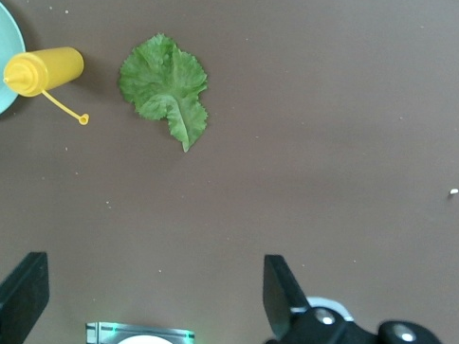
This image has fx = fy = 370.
Q: From the camera's perspective, is 'to the right of the green lettuce leaf' a wrong description of where the yellow squeeze bottle at (32, 73) is?
A: Yes
Q: An arm moving in from the image's right side grabs the first object it reaches horizontally. Which is it, the yellow squeeze bottle at (32, 73) or the green lettuce leaf?
A: The green lettuce leaf
